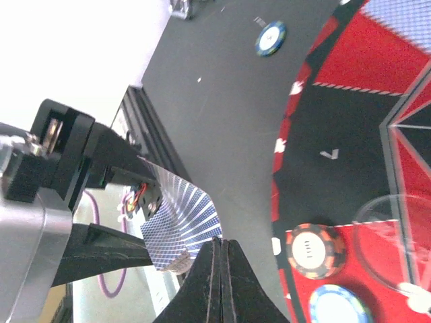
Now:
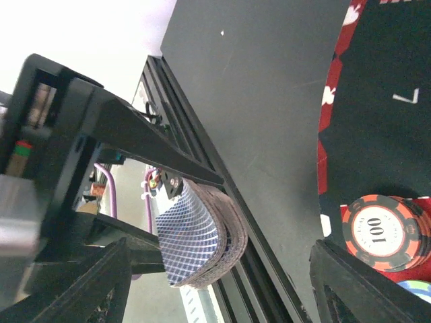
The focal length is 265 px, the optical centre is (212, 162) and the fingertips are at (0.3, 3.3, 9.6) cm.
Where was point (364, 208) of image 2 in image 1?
[301, 233]
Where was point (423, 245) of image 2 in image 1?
[337, 259]
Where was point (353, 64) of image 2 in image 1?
[297, 124]
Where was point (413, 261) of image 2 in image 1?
[330, 271]
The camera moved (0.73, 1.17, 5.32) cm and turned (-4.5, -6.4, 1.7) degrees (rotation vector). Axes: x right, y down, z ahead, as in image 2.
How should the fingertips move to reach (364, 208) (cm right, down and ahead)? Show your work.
Same point in image 1: (301, 233)
Lens distortion: small
Corrected for the turn = (301, 233) rotated by (4.5, 6.4, -1.7) degrees = (335, 211)
Shift in x = 335 − 364 = -29 px
Pixels from centre = 335 − 212 = 123 px
Depth = (focal length × move right − pixels from centre × move ahead) ÷ shift = (265 × 0.73 − 123 × 5.32) ÷ (-29) = (193.45 − 654.36) ÷ (-29) = -460.91 ÷ (-29) = 15.9 cm
Right of the camera = (x − centre x) × depth ÷ focal length = (364 − 212) × 15.9 ÷ 265 = 9.1 cm
Down from the camera = (y − centre y) × depth ÷ focal length = (208 − 162) × 15.9 ÷ 265 = 2.8 cm
From the fingertips = (right, down, depth) − fingertips = (9.1, 2.8, 15.9) − (0.3, 3.3, 9.6) = (8.8, -0.5, 6.3) cm
Would the fingertips close on that exact spot? no
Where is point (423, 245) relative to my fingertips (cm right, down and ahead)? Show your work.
Same point in image 1: (337, 259)
Lens distortion: small
Corrected for the turn = (337, 259) rotated by (4.5, 6.4, -1.7) degrees = (374, 237)
Shift in x = 374 − 423 = -49 px
Pixels from centre = 374 − 212 = 162 px
Depth = (focal length × move right − pixels from centre × move ahead) ÷ shift = (265 × 0.73 − 162 × 5.32) ÷ (-49) = (193.45 − 861.84) ÷ (-49) = -668.39 ÷ (-49) = 13.6 cm
Right of the camera ≈ 11.0 cm
Down from the camera ≈ 4.4 cm
From the fingertips = (right, down, depth) − fingertips = (11.0, 4.4, 13.6) − (0.3, 3.3, 9.6) = (10.7, 1.1, 4.0) cm
Would the fingertips close on that exact spot? no
